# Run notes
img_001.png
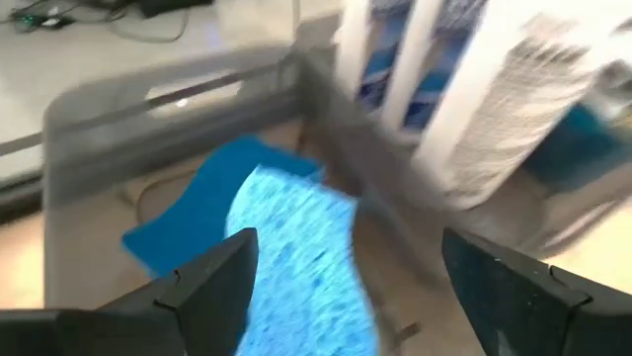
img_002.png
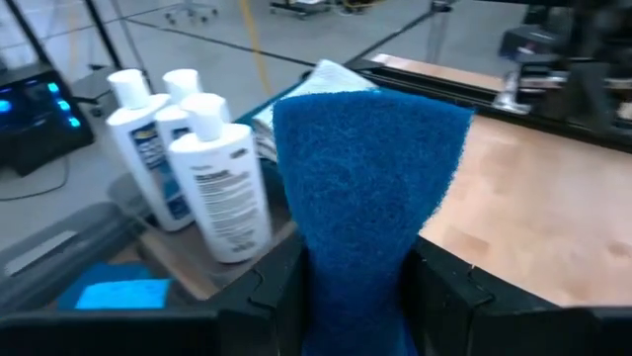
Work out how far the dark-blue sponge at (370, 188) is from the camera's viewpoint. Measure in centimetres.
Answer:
7.8
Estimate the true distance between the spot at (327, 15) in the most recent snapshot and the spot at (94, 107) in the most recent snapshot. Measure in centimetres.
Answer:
295.4
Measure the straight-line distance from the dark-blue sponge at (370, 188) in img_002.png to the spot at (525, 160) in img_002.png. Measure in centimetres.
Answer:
49.1
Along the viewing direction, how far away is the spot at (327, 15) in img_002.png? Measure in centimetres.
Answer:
410.5
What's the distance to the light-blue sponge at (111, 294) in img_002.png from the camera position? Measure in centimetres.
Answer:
28.4
